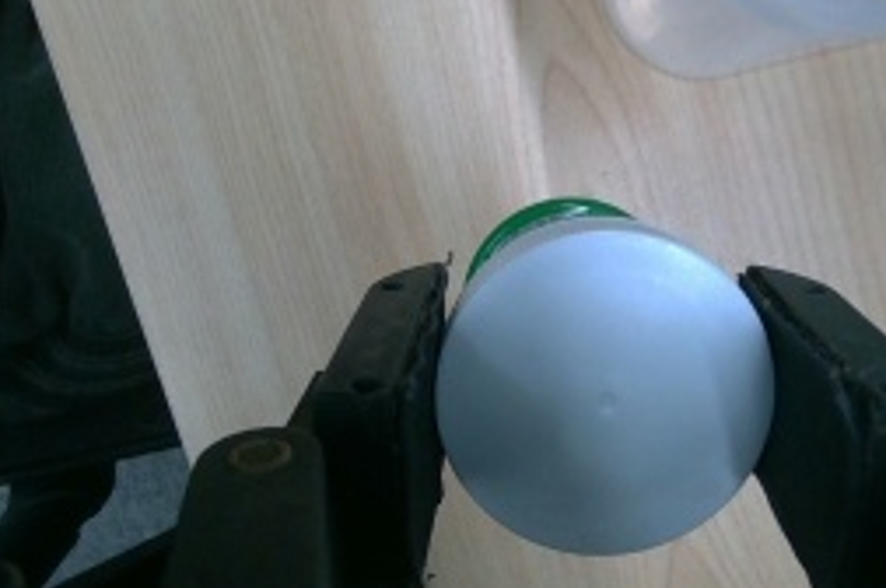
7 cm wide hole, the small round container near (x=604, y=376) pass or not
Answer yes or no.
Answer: yes
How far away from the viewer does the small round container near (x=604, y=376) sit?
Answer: That's 3.4 in.
